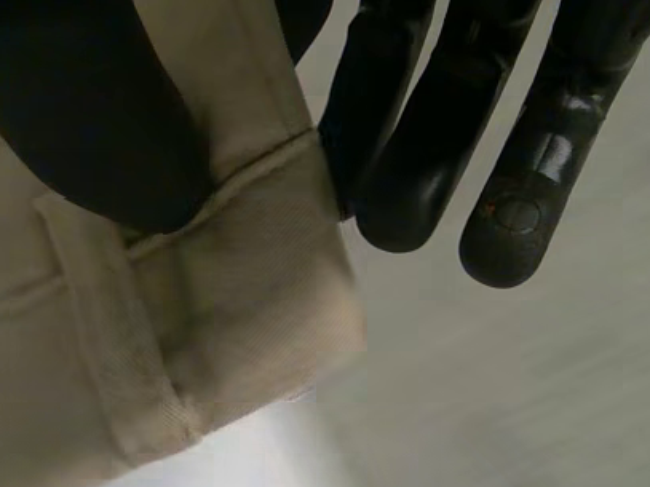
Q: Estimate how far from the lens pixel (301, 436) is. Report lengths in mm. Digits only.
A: 587
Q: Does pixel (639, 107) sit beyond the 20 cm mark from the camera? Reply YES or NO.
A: YES
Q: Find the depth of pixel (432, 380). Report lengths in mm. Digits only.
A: 548
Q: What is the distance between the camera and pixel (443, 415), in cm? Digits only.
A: 54.4
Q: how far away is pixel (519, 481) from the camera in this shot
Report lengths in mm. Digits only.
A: 520
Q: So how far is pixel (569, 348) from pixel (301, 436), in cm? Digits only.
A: 25.3
